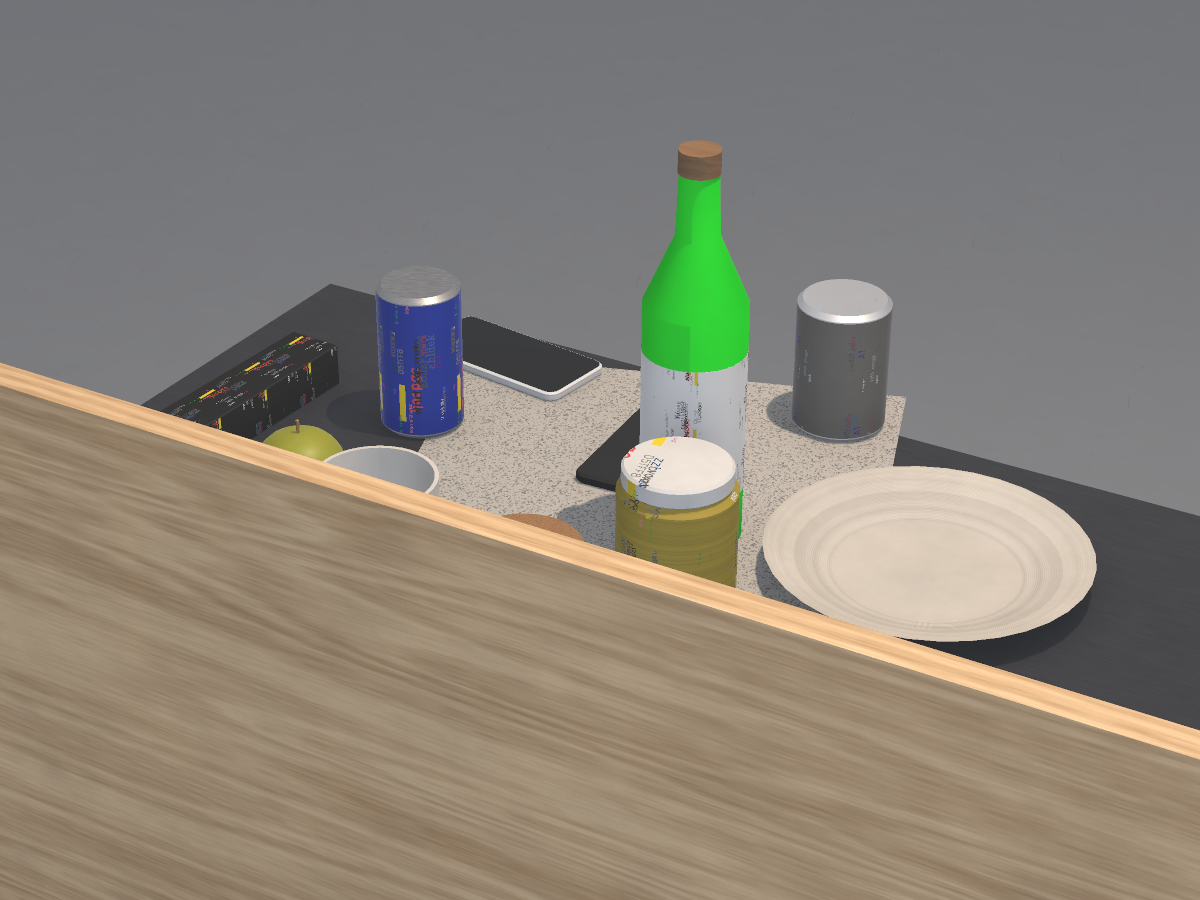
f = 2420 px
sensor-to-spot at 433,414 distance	6 ft
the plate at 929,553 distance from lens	6 ft
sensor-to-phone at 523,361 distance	7 ft
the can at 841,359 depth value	6 ft
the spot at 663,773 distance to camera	4 ft
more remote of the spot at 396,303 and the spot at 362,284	The spot at 362,284
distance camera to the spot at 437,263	12 ft
